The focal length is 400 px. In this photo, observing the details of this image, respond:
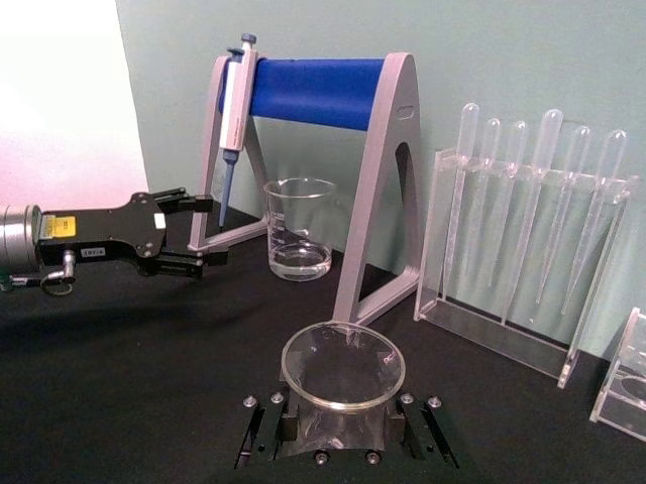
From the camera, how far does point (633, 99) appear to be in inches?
12.47

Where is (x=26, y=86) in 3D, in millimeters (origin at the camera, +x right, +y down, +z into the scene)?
(-612, -326, 820)

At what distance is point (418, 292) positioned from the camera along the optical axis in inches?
16.98

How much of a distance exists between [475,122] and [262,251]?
13.86 inches

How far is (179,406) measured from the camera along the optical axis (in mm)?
323

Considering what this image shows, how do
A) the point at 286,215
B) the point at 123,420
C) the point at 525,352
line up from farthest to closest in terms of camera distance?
the point at 286,215 → the point at 525,352 → the point at 123,420

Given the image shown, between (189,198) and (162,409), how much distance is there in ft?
0.649

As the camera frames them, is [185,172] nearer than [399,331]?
No

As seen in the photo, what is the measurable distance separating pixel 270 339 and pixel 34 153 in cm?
79.7

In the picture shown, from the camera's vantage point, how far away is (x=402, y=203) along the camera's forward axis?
0.504 m

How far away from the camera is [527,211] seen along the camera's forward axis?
39.1 centimetres

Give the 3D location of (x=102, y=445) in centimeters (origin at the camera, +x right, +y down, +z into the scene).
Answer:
(-16.0, 14.9, 28.8)

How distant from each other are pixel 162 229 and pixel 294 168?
31.7 cm

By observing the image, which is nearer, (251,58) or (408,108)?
(408,108)

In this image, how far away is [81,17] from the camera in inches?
33.11

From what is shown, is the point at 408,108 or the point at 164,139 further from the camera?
the point at 164,139

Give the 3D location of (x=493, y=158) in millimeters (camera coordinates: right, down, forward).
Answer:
(157, -76, 359)

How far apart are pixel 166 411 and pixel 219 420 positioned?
0.045m

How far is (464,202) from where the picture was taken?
0.422 meters

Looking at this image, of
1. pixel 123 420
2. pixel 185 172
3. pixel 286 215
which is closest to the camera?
pixel 123 420

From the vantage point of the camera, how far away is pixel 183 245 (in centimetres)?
60.9

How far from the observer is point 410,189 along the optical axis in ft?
1.433

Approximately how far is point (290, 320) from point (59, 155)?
0.781 metres
